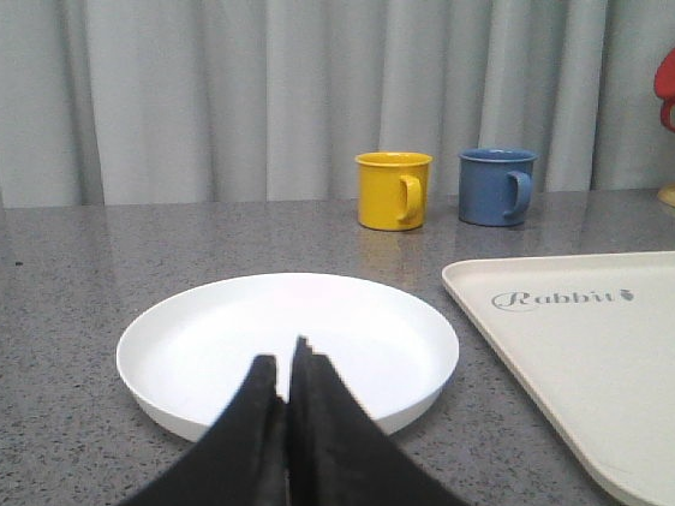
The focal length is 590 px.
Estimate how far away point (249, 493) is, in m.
0.069
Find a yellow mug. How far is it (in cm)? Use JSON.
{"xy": [393, 177], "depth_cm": 55.4}
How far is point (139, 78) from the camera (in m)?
0.671
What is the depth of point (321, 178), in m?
0.716
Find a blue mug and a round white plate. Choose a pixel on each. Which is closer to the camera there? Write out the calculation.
Blue mug: pixel (494, 179), depth ≈ 56.5 cm
Round white plate: pixel (185, 355), depth ≈ 34.5 cm
Depths: 34.5 < 56.5
Closer to the camera: round white plate
